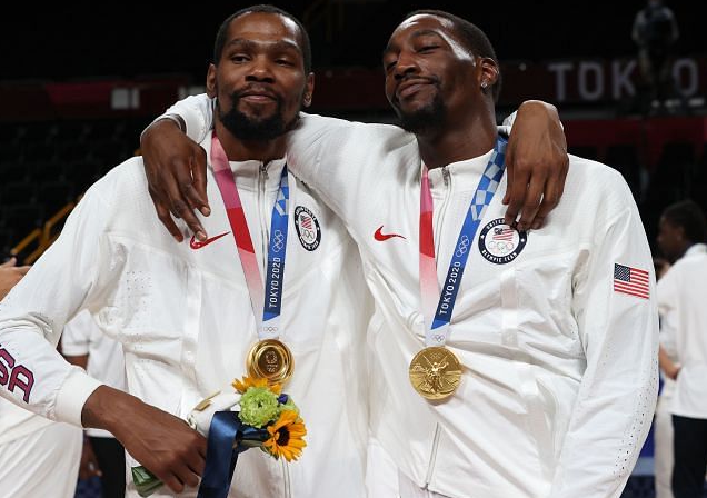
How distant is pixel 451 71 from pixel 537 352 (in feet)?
2.60

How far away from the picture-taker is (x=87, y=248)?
287 cm

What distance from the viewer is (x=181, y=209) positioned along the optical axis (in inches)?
112

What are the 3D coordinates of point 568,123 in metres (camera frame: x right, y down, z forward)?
(2.97, -1.73, 15.26)

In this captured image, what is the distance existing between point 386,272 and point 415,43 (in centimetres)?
62

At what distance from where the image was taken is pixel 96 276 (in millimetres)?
2874

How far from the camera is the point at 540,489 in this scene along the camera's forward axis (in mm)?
2631

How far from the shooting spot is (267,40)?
9.86ft

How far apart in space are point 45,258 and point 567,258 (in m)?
1.31

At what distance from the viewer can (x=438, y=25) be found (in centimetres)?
298

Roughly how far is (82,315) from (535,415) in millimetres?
3939

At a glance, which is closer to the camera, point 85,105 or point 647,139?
point 647,139

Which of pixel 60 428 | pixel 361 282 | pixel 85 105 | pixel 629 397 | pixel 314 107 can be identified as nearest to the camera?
pixel 629 397

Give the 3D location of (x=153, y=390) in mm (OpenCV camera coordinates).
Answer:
(-506, 360, 2844)

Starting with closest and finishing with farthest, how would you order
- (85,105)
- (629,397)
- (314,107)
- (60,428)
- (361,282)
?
(629,397), (361,282), (60,428), (314,107), (85,105)

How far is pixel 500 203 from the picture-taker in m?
2.82

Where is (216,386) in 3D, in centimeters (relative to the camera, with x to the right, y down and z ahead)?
(-35, 35, 284)

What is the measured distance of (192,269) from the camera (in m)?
2.93

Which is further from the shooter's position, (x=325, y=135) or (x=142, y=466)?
(x=325, y=135)

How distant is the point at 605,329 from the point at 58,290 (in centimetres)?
135

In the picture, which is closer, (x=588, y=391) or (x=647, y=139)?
(x=588, y=391)

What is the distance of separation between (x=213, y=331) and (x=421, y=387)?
1.86 ft

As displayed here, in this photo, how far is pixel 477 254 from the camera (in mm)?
2755
